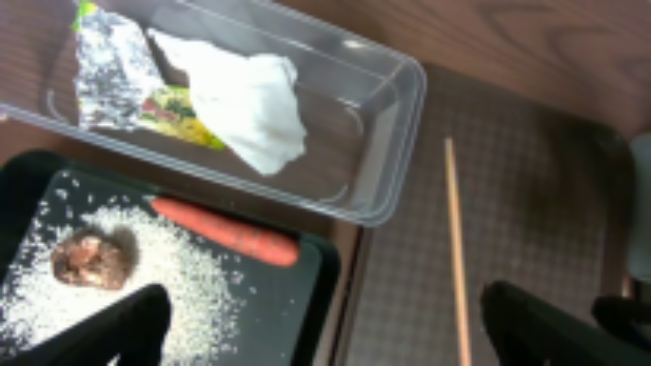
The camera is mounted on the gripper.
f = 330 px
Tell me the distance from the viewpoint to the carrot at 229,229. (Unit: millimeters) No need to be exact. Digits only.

283

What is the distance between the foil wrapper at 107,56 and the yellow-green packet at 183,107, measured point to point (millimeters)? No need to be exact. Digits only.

72

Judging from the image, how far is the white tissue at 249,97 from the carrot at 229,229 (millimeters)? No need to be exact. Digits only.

117

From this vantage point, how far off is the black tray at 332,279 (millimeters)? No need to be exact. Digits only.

300

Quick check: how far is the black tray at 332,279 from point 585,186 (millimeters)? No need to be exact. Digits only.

316

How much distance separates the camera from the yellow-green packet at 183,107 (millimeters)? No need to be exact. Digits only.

299

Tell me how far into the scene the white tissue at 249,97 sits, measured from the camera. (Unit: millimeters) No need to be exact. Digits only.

290

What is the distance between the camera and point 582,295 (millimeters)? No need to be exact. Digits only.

361

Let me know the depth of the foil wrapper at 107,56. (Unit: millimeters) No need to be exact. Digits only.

279

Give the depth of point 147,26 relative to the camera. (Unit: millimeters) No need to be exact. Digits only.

304

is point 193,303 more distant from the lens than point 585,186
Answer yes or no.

no

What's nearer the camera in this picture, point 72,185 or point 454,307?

point 72,185

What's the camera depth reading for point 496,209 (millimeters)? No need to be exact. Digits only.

355

